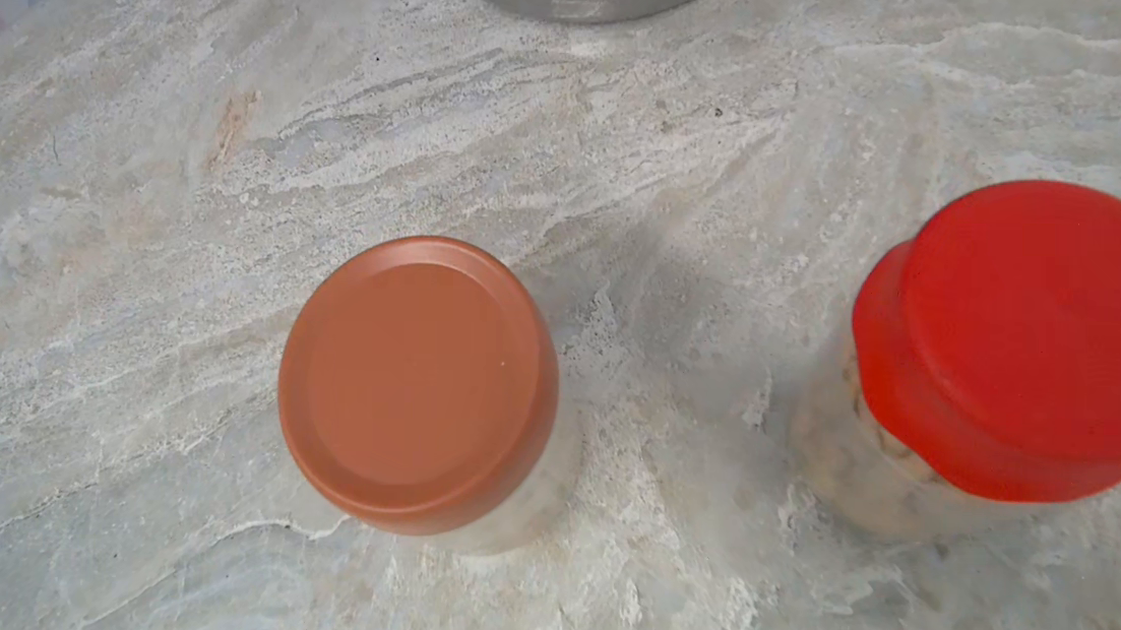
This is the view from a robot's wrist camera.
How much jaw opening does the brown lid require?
Around 3.1 inches.

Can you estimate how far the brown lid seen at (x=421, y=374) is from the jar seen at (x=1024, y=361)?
Around 5.9 inches.

